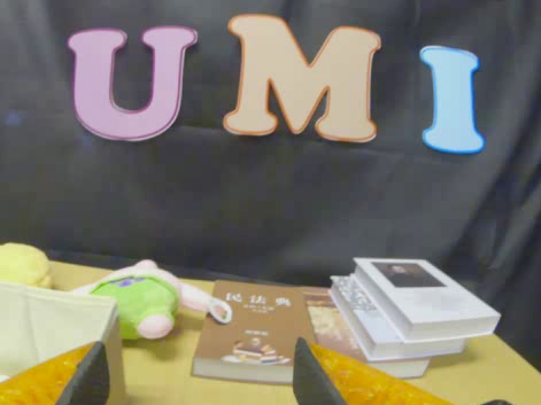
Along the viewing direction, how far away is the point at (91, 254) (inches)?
roughly 33.9 inches

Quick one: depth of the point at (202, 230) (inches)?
roughly 34.5 inches

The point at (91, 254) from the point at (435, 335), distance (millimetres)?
roughly 794 millimetres

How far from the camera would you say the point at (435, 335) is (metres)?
roughly 0.468 metres

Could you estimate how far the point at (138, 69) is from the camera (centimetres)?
roughly 79.4 centimetres

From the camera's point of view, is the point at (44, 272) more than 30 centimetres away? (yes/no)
yes

